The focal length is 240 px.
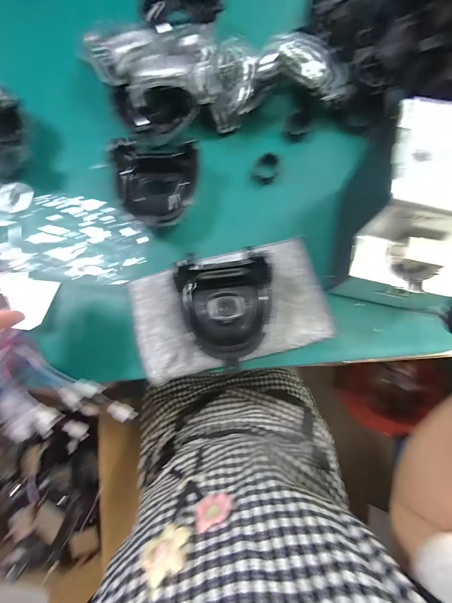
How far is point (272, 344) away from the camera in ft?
1.08

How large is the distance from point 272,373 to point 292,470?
23.4 centimetres

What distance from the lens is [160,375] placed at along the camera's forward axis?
0.31 m

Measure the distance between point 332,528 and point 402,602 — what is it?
0.05m

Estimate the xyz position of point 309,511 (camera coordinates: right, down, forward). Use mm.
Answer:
(78, 196, 221)

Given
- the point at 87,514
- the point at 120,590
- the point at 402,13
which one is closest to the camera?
the point at 120,590

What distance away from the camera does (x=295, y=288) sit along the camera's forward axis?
0.34 metres

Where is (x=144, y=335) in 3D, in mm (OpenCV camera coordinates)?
(-115, 48, 333)

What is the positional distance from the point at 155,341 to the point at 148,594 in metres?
0.23

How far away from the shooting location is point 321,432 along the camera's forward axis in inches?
18.82

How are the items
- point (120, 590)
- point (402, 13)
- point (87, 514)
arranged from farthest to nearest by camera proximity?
point (87, 514)
point (402, 13)
point (120, 590)

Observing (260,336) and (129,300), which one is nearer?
(260,336)

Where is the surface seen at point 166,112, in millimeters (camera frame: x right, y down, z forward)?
(-108, -344, 430)

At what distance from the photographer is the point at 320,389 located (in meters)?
1.20

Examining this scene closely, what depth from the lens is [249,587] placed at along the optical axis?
171 mm

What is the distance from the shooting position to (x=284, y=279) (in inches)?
13.55

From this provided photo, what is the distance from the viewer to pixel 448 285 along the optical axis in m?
0.27

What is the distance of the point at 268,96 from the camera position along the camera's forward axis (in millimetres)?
408

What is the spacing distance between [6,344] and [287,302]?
1.280 feet

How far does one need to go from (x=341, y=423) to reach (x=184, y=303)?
0.84m

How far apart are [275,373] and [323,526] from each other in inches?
13.30

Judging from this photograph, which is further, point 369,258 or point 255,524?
point 369,258

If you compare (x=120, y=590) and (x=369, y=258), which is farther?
(x=369, y=258)
